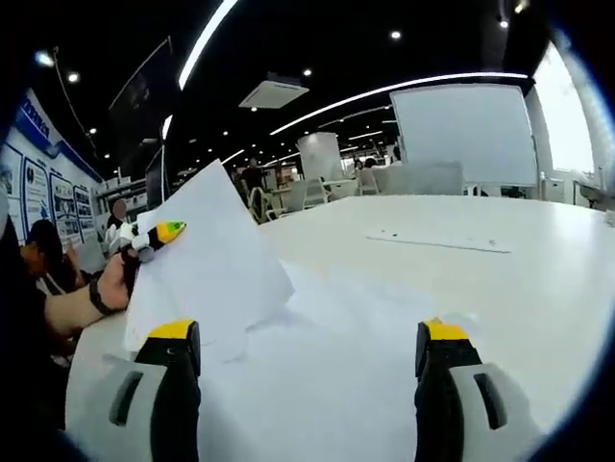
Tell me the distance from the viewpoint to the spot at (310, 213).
The camera is 82 cm from the spot at (310, 213).
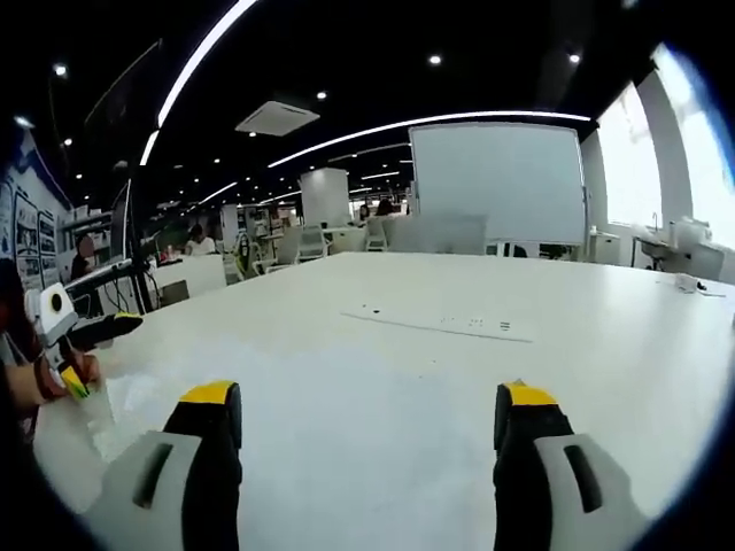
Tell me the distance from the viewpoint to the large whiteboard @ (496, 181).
The camera is 96 cm from the large whiteboard @ (496, 181).
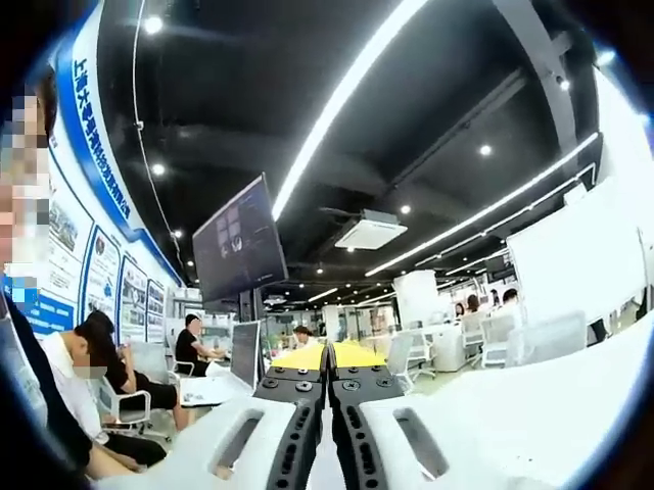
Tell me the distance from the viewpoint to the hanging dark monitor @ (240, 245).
The camera is 72 cm from the hanging dark monitor @ (240, 245).
